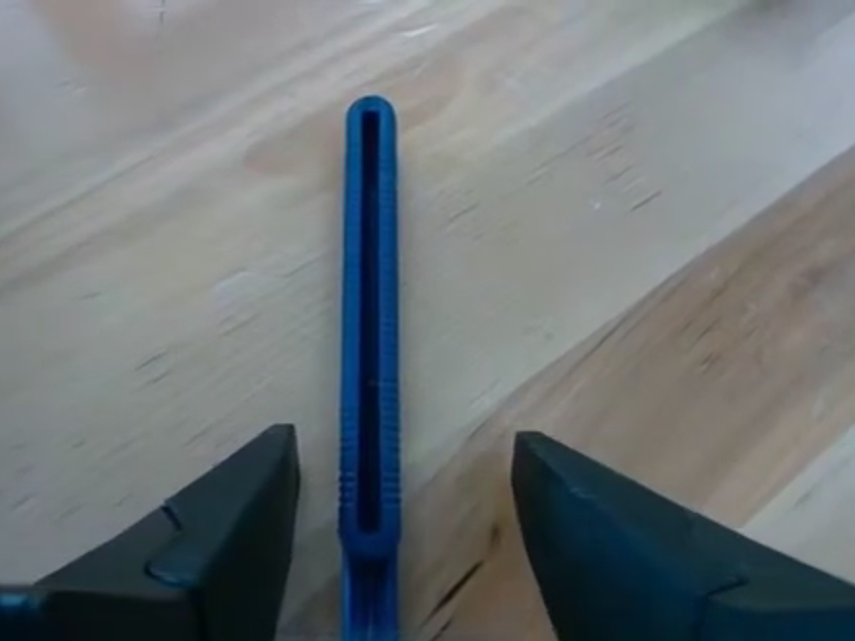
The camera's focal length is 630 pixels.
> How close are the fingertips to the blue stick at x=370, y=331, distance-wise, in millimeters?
Approx. 24 millimeters.
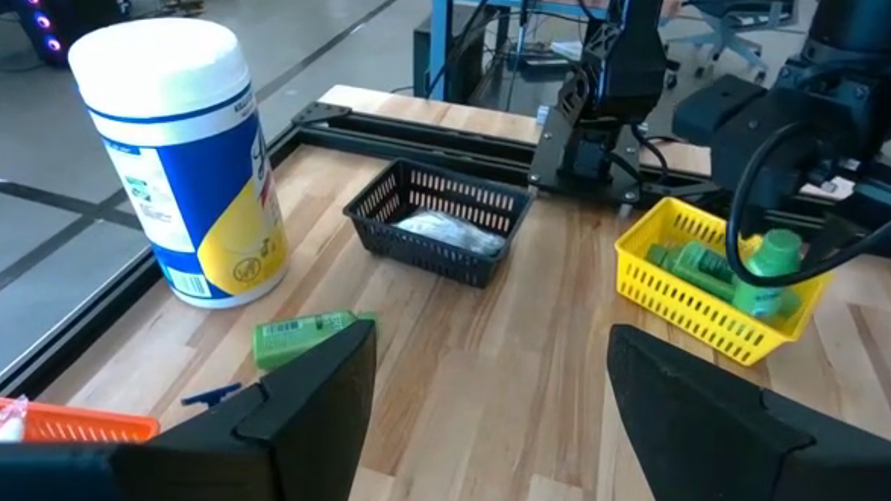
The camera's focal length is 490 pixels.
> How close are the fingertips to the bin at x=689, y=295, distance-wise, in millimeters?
Approx. 349 millimeters.
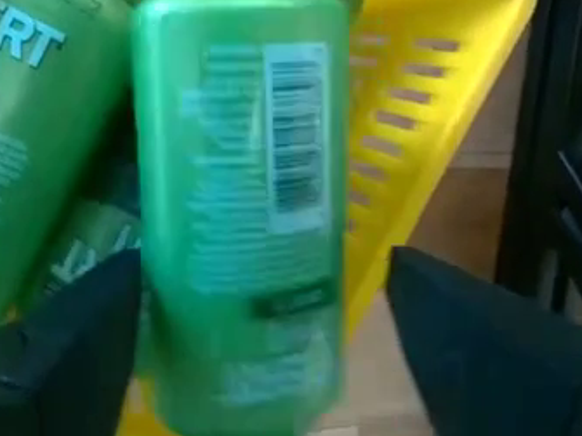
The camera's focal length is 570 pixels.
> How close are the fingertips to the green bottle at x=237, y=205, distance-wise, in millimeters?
Approx. 22 millimeters.
